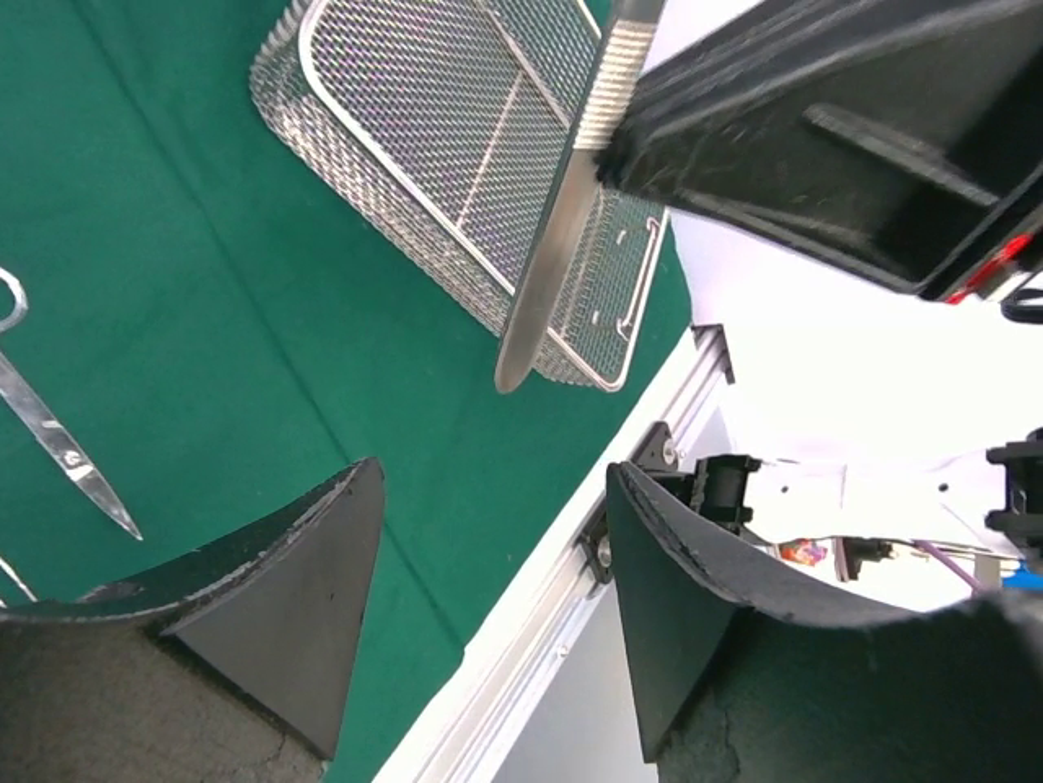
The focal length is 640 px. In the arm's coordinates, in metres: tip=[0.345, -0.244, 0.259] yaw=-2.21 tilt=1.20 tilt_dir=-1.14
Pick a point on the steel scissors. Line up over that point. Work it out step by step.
Steel scissors: pixel (52, 436)
Where the gripper would land: (120, 455)
Error right in the image ≈ -0.027 m
Error up in the image ≈ 0.008 m
Image right, in the arm's axes = (cos(yaw), sin(yaw)) = (cos(-2.21), sin(-2.21)) = (-0.597, -0.803)
Image up, in the arm's axes = (-sin(yaw), cos(yaw)) = (0.803, -0.597)
Move = error right * image right + error up * image up = -0.027 * (-0.597, -0.803) + 0.008 * (0.803, -0.597) = (0.023, 0.017) m
New position = tip + move = (0.345, -0.244) + (0.023, 0.017) = (0.368, -0.227) m
Distance to move = sqrt(0.023^2 + 0.017^2) = 0.029 m
Lined up to begin with (within 0.02 m)? 0.029 >= 0.02, so no
